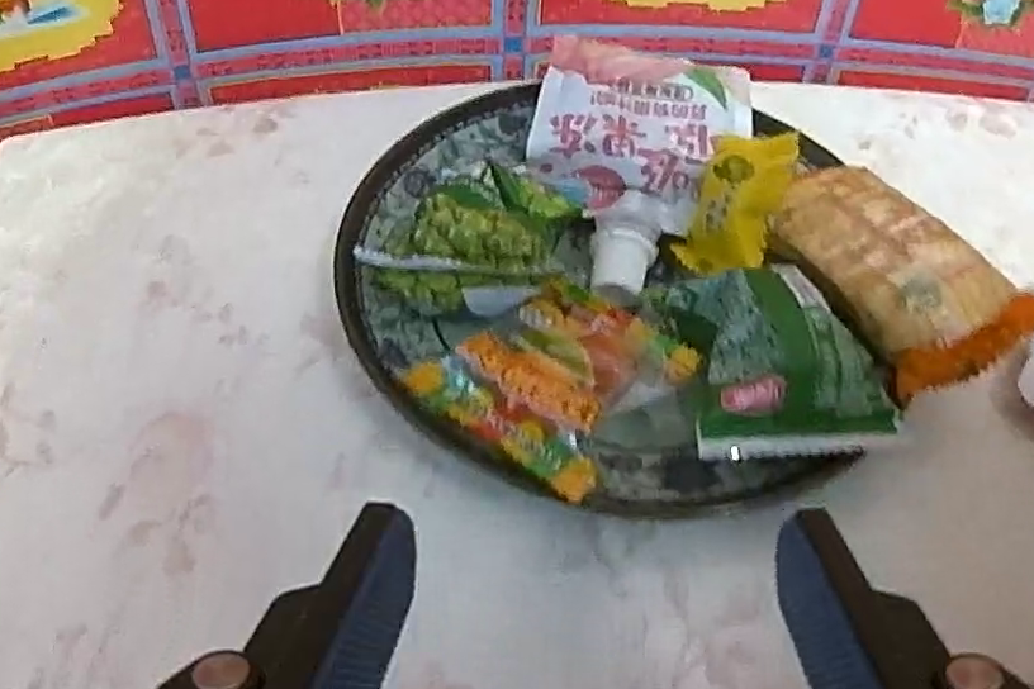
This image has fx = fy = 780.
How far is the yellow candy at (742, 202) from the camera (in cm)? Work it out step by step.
Real size ~ 2.3 cm
Edge pixels: (700, 187), (775, 215)
Apparent size = sqrt((775 - 700)**2 + (215 - 187)**2) = 80 px
Depth = focal length * real size / apparent size = 780 * 2.3 / 80 = 22.4 cm
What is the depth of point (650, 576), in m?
0.18
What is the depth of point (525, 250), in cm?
18.9
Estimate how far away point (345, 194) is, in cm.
25.5
